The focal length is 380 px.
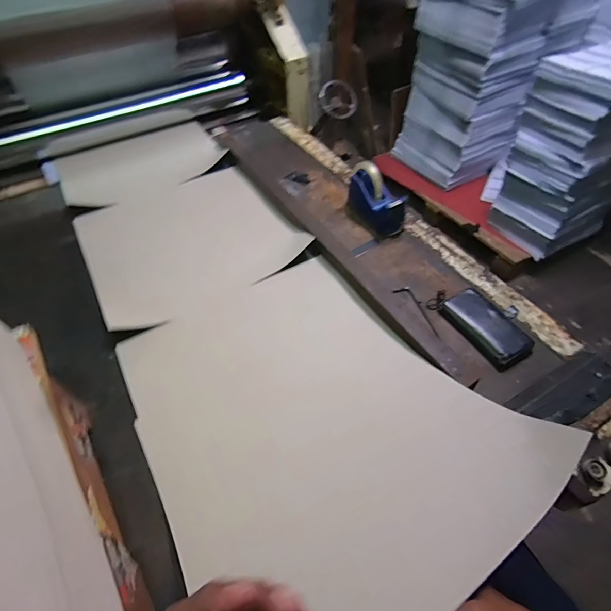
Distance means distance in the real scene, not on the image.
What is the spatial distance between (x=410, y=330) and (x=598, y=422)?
29.8cm

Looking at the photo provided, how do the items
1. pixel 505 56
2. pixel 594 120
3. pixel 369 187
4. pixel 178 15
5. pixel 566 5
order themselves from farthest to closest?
pixel 566 5
pixel 505 56
pixel 594 120
pixel 178 15
pixel 369 187

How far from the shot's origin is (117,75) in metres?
1.129

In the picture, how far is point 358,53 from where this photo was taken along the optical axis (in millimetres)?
2100

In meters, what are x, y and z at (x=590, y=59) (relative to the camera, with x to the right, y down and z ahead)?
(0.977, -0.846, 1.321)

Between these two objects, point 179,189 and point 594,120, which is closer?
point 179,189

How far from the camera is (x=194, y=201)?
1008mm

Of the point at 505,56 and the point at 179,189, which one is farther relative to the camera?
the point at 505,56

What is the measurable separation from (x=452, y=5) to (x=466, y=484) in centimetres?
205.8

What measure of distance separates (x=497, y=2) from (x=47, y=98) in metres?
1.732

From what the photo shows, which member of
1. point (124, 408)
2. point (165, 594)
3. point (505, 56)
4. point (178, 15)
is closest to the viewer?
point (165, 594)

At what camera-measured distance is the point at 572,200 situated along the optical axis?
1617 millimetres

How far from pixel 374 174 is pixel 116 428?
28.19 inches

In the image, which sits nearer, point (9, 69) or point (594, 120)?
point (9, 69)

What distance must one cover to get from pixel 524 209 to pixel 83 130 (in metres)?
1.831

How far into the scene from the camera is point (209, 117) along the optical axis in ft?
4.304

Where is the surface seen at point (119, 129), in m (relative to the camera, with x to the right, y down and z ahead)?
(-0.622, -0.588, 1.270)

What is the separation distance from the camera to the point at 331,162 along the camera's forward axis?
1.110m

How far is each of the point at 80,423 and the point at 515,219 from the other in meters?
1.917

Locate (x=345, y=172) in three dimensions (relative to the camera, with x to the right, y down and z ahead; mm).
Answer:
(112, -371, 1068)

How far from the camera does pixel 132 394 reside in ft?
2.094

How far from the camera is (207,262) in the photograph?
834mm

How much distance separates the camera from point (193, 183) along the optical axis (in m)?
1.061
